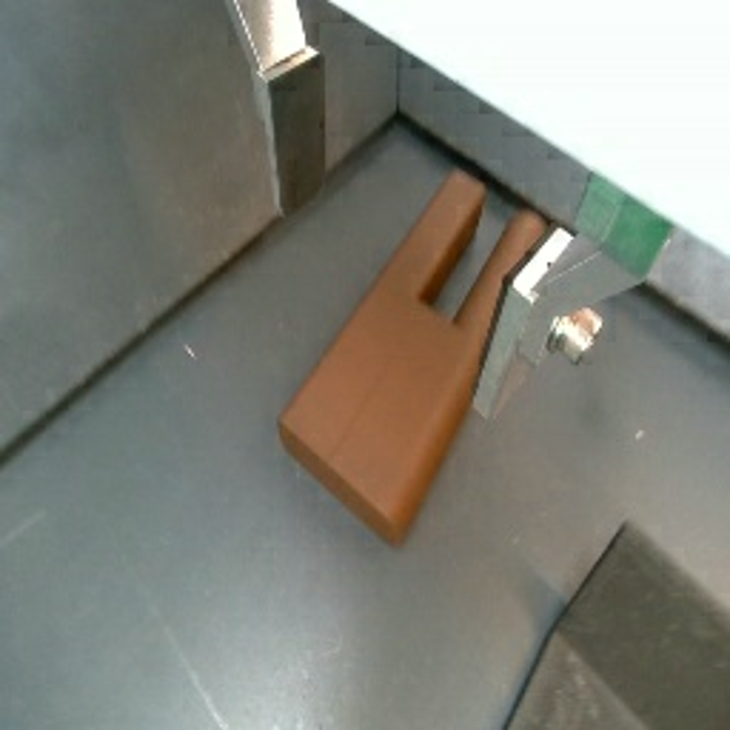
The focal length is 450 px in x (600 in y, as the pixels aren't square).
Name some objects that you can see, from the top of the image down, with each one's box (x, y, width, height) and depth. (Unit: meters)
brown two-pronged block: [279, 171, 266, 374], 0.189 m
dark gray block: [510, 528, 220, 202], 0.152 m

